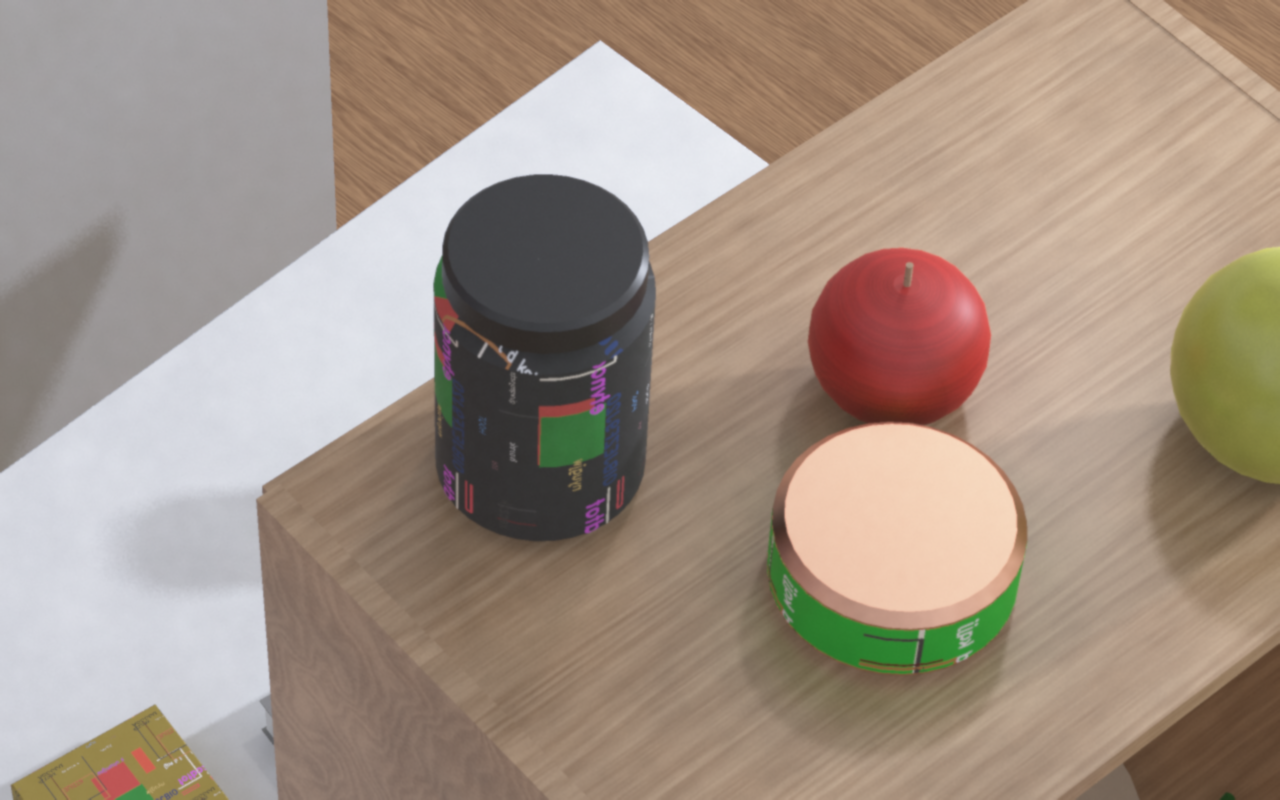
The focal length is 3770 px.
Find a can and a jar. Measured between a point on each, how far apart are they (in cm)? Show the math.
Can: pixel (896, 548), depth ≈ 124.0 cm
Jar: pixel (542, 357), depth ≈ 120.1 cm
Difference in the image plane ≈ 13.1 cm
Depth difference = 124.0 − 120.1 = 3.9 cm
Total distance = √(difference in the image plane² + depth difference²) = √(13.1² + 3.9²) = 13.7 cm
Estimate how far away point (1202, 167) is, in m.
1.396
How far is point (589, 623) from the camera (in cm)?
126.0
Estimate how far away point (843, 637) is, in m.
1.237
